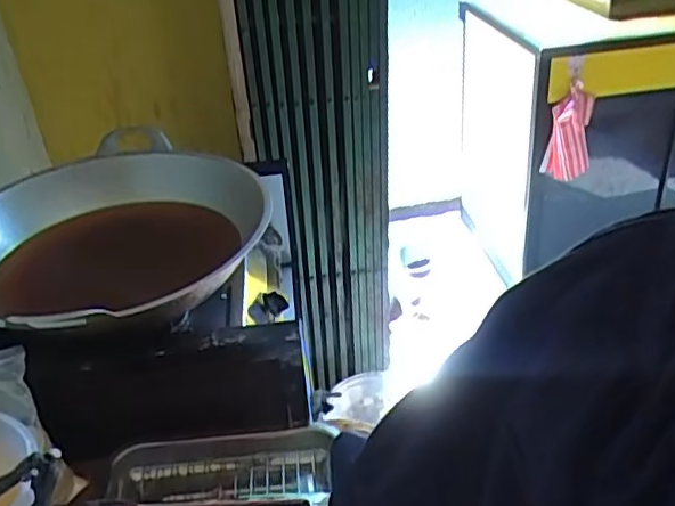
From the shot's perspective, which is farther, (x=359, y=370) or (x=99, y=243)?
(x=359, y=370)

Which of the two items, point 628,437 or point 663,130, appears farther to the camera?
point 663,130

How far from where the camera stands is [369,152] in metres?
1.33

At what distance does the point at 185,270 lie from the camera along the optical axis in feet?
3.76

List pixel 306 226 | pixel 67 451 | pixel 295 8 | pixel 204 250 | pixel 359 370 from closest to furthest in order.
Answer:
pixel 67 451 → pixel 295 8 → pixel 204 250 → pixel 306 226 → pixel 359 370

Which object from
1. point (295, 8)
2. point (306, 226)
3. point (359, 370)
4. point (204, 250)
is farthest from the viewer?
point (359, 370)

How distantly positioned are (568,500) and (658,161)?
199.3 centimetres

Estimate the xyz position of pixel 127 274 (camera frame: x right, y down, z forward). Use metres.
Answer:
(-0.336, 0.034, 1.087)

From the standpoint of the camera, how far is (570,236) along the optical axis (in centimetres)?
190.3

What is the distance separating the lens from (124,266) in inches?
42.05

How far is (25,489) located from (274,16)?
2.268 feet

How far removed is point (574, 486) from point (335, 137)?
103.4 centimetres

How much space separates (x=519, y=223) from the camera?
266.1cm

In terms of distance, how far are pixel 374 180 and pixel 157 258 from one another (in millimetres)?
497

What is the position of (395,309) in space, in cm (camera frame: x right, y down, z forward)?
(18.3, 18.0, 216.9)

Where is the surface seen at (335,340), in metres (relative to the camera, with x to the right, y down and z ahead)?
(-0.004, 0.197, 1.541)

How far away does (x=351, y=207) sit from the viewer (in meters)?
1.36

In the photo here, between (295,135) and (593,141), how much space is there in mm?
979

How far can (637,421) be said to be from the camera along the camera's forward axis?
0.24 m

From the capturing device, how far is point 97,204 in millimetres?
983

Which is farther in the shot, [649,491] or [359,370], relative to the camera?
[359,370]

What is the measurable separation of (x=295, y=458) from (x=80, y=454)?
0.26 metres

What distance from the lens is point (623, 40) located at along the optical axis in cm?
198.4
